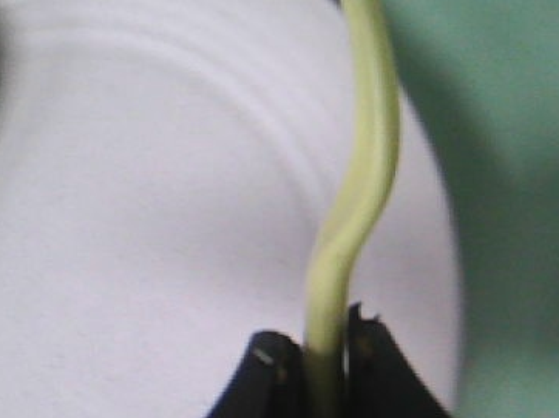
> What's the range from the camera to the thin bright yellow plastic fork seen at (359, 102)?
about 13.4 cm
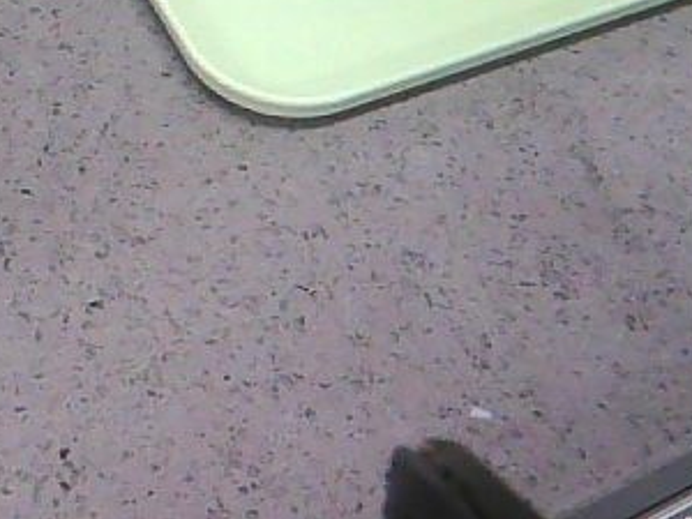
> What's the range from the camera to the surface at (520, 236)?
about 32.2 cm
